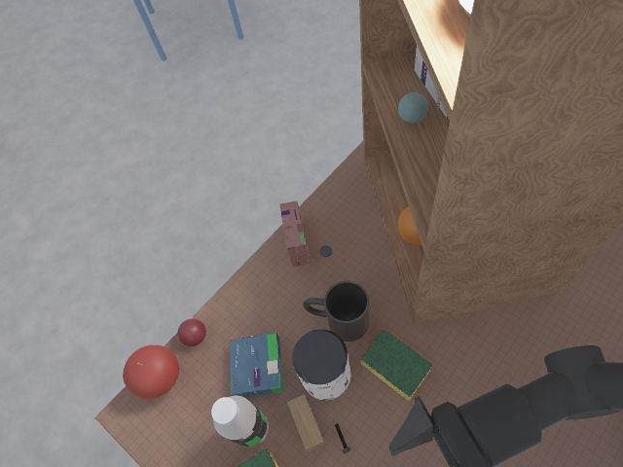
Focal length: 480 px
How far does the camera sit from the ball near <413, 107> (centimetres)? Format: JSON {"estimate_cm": 62.4}
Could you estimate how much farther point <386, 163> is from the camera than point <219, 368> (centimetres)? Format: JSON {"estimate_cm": 14.4}
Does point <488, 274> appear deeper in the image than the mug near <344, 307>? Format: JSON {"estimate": false}
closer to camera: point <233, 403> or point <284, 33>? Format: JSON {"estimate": "point <233, 403>"}
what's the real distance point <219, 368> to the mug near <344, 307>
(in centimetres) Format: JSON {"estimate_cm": 21.4}
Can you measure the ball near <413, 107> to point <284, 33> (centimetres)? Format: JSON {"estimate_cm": 195.1}
